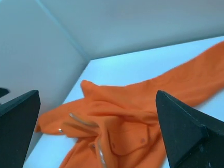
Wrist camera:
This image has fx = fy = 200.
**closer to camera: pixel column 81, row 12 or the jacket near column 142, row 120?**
the jacket near column 142, row 120

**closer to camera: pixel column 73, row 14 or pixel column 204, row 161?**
pixel column 204, row 161

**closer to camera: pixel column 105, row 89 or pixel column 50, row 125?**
pixel column 105, row 89

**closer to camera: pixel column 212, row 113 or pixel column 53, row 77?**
pixel column 212, row 113

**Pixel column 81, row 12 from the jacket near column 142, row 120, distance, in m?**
0.633 meters

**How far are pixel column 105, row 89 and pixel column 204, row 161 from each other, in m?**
0.693 meters

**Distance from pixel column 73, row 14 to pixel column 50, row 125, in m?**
0.560 meters

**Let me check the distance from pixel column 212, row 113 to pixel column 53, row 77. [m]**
0.781 meters

